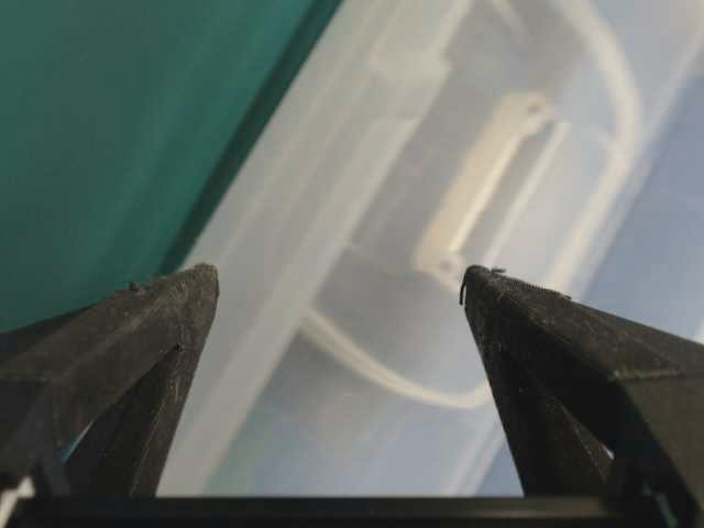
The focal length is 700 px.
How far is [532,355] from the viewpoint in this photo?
0.124m

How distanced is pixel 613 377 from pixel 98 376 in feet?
0.241

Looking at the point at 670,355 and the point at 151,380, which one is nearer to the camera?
the point at 670,355

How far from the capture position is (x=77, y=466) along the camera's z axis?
12.6 cm

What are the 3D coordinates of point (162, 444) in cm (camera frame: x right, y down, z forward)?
(-3.4, 3.5, 13.4)

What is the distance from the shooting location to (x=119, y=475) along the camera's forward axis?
0.124m

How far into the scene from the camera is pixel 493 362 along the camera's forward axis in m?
0.150

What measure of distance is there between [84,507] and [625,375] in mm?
77

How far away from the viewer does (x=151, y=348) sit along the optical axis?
0.124 meters

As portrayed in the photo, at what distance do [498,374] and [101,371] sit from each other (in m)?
0.080

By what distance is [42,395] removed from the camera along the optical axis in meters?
0.091

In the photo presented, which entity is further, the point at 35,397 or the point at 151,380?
the point at 151,380

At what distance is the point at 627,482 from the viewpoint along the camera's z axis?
9.0 cm

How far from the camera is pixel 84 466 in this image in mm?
126

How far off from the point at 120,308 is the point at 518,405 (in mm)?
78

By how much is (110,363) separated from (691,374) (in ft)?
0.276

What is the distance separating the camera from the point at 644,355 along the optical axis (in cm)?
10.2

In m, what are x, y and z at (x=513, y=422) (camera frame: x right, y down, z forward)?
(0.034, 0.032, 0.137)

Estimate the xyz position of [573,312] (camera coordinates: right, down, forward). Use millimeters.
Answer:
(42, 9, 124)
